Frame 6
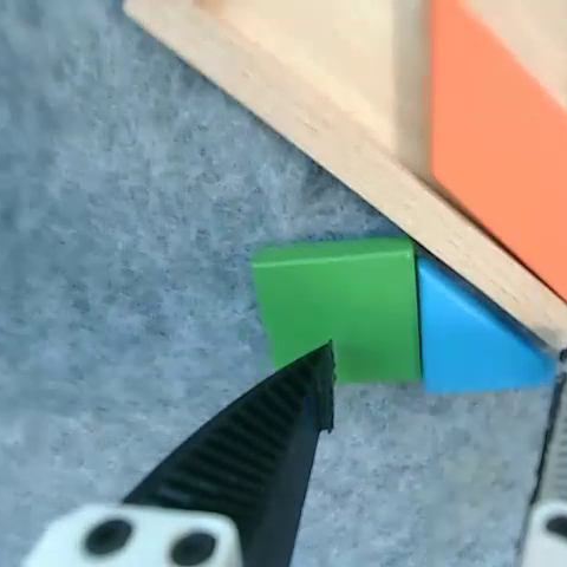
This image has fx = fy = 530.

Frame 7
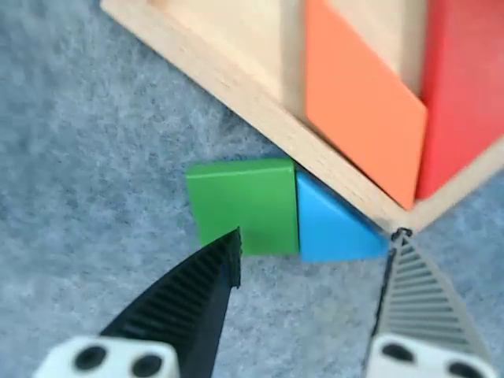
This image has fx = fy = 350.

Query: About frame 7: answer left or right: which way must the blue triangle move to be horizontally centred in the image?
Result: left
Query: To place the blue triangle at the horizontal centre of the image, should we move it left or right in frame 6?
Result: left
